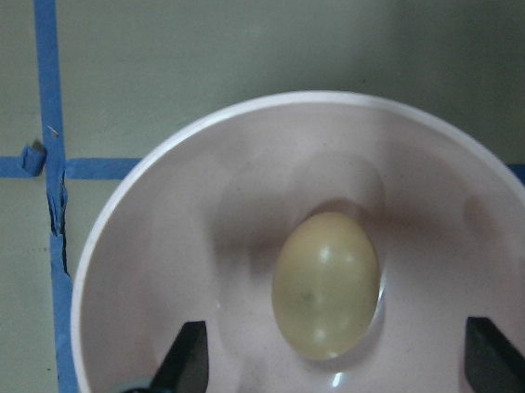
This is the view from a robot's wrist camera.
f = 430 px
| the pink bowl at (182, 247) lateral offset from jaws | left: 5.9 cm |
| the pink bowl vertical misalignment, end effector frame | up: 2.8 cm |
| forward end effector travel left to the pink bowl | 1.5 cm |
